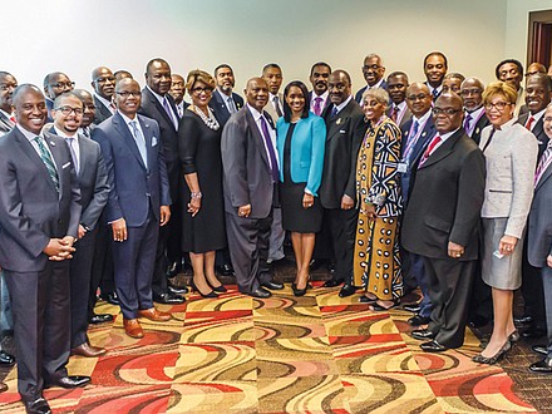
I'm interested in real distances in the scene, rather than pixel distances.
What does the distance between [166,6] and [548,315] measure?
17.5ft

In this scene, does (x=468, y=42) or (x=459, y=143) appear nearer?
(x=459, y=143)

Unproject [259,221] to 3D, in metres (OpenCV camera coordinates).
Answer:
(-0.14, 0.12, 5.44)

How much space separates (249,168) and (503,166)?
81.1 inches

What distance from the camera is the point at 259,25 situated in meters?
7.55

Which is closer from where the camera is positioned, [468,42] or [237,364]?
[237,364]

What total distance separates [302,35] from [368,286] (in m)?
3.61

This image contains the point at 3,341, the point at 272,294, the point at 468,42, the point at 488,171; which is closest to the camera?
the point at 488,171

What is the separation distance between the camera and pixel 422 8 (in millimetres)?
7672

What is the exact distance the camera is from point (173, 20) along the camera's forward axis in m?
7.46

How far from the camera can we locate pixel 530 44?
22.9ft

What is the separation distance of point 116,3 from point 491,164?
4970 millimetres

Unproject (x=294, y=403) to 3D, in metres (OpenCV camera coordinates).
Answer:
(0.10, 1.07, 3.68)

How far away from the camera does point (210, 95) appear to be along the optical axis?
5287mm

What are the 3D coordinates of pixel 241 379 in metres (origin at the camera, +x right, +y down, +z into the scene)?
(-0.20, 1.02, 3.98)

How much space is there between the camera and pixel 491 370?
4001mm

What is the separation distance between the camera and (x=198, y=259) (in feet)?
18.1

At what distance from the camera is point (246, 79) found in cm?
759

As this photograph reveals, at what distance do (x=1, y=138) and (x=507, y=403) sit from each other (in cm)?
296

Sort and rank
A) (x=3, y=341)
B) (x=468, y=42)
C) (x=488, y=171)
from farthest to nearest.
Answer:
1. (x=468, y=42)
2. (x=3, y=341)
3. (x=488, y=171)

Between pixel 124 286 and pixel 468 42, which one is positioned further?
pixel 468 42

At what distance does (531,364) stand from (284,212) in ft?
7.44

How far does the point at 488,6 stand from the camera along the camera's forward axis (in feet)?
25.2
